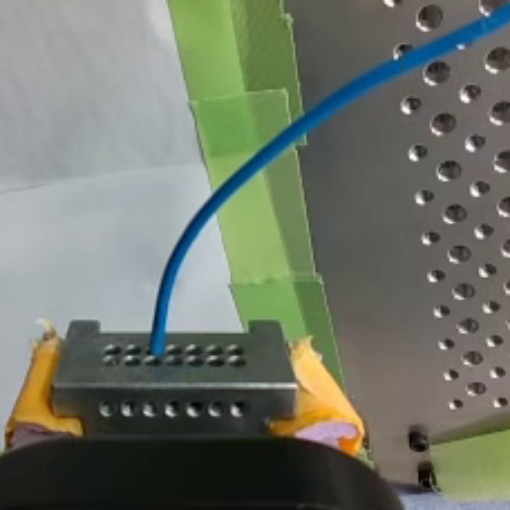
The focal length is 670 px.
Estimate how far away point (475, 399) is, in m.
0.329
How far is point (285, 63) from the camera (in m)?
0.253
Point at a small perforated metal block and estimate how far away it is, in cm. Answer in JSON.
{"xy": [177, 376], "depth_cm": 11.6}
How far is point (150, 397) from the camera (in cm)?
11.5
